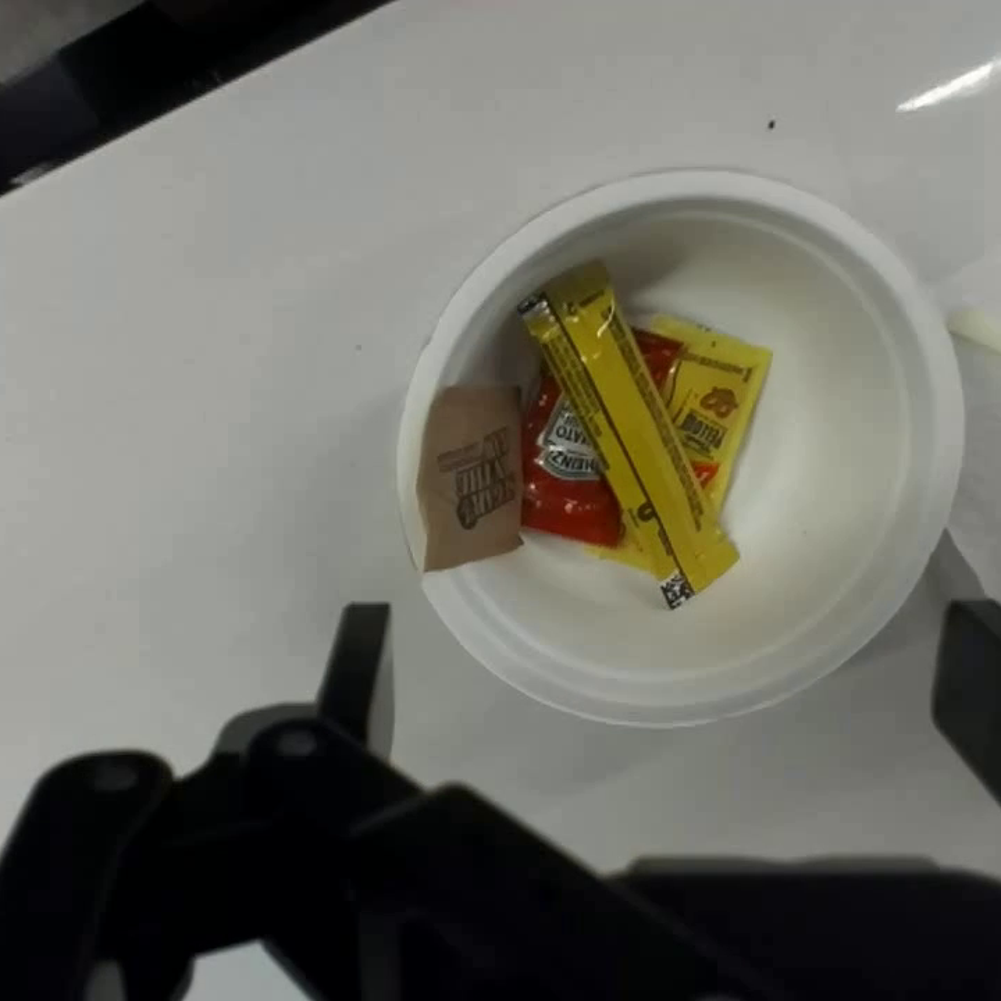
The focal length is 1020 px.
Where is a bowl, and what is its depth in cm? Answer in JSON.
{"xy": [840, 458], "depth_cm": 31.0}
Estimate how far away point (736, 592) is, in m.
0.315
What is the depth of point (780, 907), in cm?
9.1
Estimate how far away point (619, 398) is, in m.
0.297
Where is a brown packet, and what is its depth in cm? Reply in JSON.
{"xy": [469, 481], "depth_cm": 28.0}
